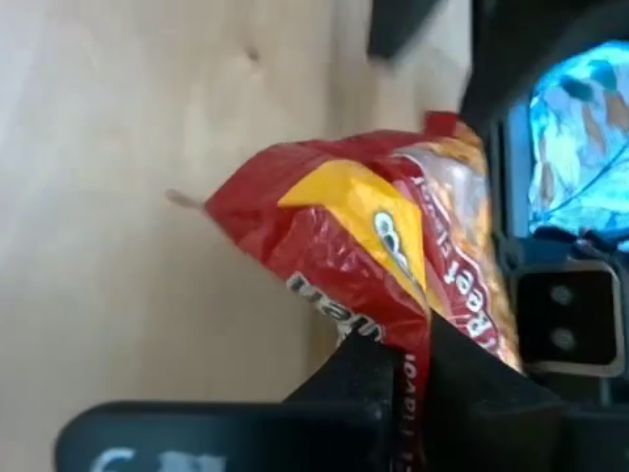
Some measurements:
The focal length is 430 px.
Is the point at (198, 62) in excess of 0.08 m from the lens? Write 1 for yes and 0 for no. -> 1
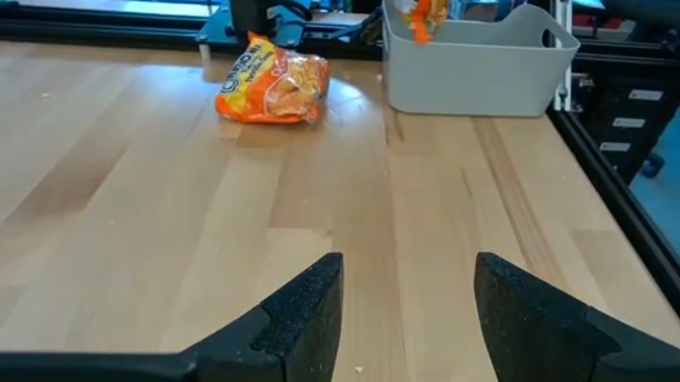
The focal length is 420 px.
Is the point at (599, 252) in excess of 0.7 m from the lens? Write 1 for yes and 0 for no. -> 0
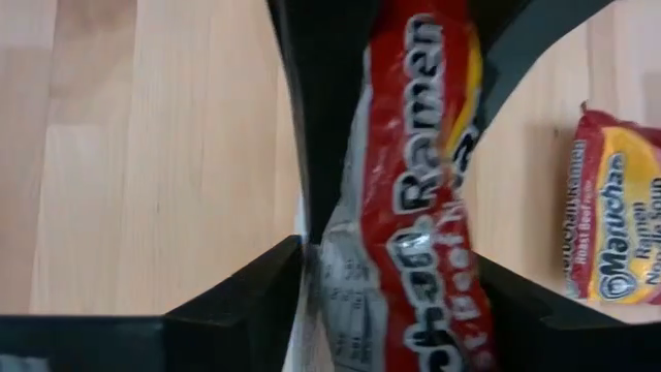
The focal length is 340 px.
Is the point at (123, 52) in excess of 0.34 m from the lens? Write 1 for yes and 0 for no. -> 0
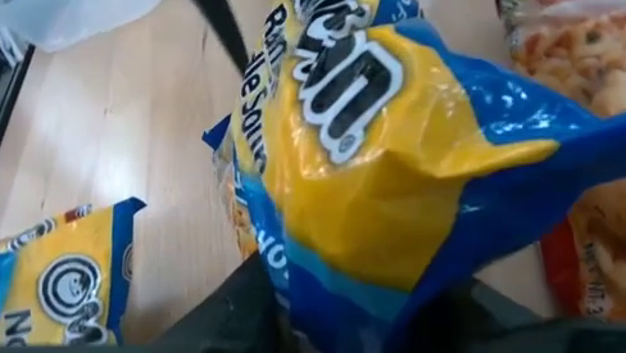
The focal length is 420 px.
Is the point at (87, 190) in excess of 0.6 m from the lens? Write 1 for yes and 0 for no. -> 0
